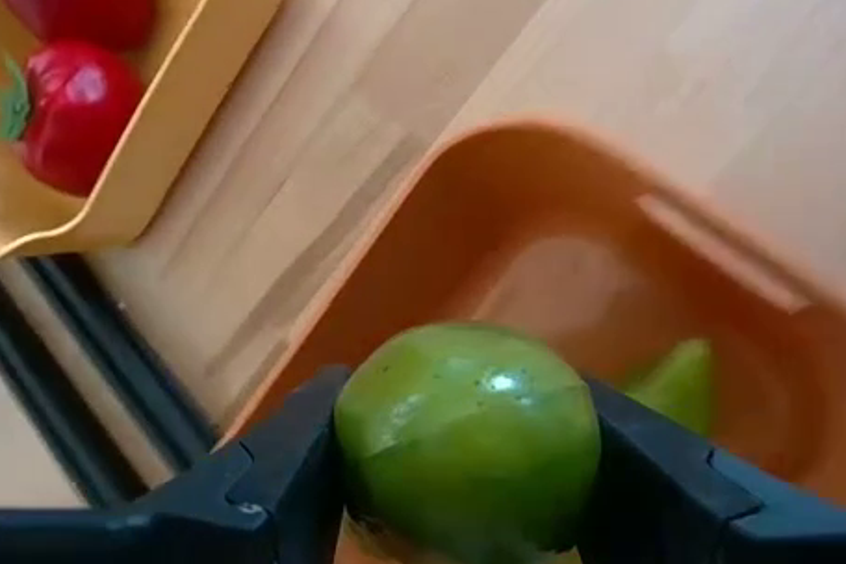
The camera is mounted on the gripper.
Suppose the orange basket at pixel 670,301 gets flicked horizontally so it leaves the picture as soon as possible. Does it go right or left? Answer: Right
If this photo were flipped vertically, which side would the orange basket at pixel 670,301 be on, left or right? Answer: Right
